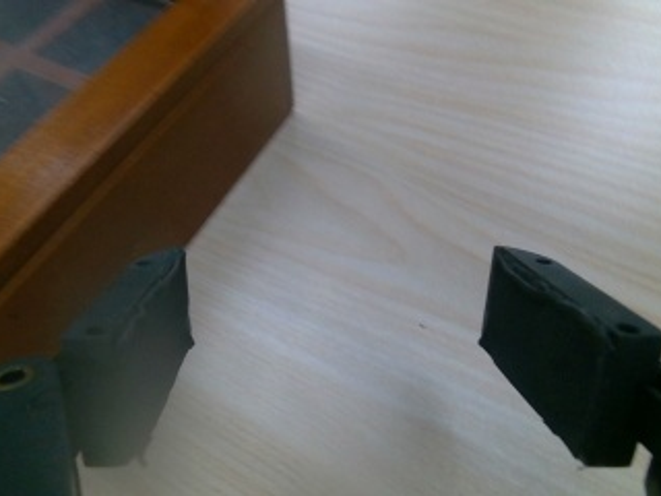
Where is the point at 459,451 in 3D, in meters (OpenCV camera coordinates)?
(0.037, 0.059, 0.133)

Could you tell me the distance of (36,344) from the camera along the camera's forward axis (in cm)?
11.5

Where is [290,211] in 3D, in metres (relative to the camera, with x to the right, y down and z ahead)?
(-0.016, -0.014, 0.175)

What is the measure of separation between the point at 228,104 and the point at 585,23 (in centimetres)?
18.8

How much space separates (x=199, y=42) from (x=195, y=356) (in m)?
0.099

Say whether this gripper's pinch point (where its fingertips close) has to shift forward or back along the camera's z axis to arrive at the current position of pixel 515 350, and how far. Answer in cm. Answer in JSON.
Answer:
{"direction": "back", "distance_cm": 2.4}

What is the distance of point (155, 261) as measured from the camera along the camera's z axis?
8.7 cm

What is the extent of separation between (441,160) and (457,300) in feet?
0.203

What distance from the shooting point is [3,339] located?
105mm

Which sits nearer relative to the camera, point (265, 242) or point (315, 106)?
point (265, 242)

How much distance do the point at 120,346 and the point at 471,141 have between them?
16.7cm

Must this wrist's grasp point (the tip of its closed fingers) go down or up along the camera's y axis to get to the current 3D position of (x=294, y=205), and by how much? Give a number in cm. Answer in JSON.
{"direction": "up", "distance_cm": 2.3}

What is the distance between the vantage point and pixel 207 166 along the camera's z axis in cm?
15.8

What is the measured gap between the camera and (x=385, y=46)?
22.3cm

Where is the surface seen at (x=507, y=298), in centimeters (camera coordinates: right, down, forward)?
(3.4, 1.0, 9.1)

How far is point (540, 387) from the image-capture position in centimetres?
8.3

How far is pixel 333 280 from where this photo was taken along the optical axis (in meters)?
0.160

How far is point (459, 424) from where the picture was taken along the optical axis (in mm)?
137

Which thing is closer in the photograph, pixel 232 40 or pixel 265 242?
pixel 232 40

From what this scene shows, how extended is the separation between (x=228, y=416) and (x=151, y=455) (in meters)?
0.025

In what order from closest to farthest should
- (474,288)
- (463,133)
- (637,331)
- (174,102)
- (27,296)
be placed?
(637,331) → (27,296) → (174,102) → (474,288) → (463,133)

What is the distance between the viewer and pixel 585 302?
0.075 meters

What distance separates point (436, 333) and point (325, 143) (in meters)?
0.091

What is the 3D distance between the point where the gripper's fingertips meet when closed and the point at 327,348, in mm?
44

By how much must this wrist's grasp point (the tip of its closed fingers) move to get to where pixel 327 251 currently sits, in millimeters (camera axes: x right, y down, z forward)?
(-2, -5, 53)

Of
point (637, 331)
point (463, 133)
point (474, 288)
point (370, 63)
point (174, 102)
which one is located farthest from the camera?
point (370, 63)

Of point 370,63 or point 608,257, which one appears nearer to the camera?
point 608,257
